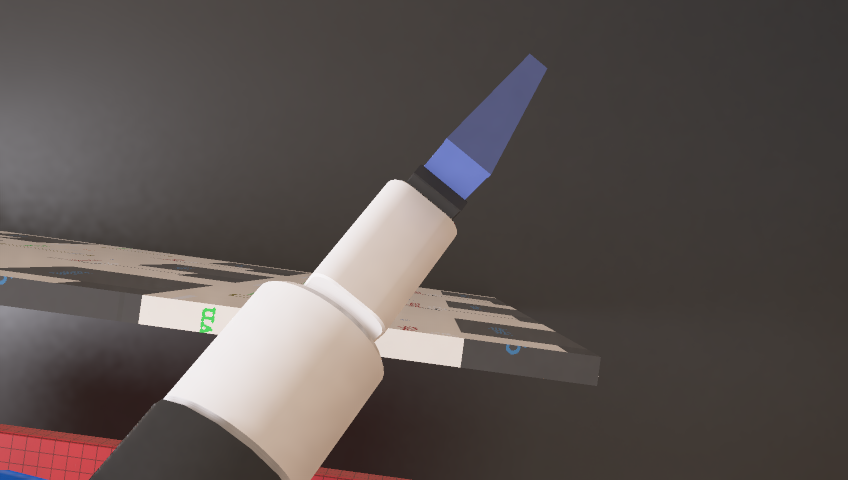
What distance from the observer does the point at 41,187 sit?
1595mm

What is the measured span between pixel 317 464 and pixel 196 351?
1.30m

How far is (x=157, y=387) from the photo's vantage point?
1.59m

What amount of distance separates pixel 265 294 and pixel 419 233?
63 mm

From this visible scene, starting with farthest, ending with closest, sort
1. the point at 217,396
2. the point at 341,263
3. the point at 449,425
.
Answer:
the point at 449,425
the point at 341,263
the point at 217,396

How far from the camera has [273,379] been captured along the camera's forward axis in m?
0.33

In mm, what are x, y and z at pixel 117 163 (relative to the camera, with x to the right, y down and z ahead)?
(-527, -131, 1596)

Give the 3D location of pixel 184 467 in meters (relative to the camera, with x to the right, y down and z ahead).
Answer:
(-0.078, 0.074, 0.303)

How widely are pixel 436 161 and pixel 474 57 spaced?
50.29 inches

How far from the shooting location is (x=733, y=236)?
62.72 inches

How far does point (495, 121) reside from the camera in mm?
368

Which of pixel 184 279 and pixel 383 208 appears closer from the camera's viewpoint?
pixel 383 208

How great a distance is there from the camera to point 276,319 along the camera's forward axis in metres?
0.34

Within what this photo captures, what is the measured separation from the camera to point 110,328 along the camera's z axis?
1.59 meters

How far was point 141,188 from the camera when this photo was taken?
5.233 feet

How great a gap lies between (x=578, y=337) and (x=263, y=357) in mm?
1307

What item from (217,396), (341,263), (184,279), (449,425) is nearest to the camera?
(217,396)

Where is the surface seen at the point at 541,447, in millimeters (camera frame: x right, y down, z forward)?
(201, 354, 1586)

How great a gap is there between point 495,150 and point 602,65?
4.272ft

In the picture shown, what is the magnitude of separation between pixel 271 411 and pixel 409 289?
69 mm

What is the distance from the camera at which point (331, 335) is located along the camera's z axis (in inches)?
13.37

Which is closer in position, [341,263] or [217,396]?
[217,396]
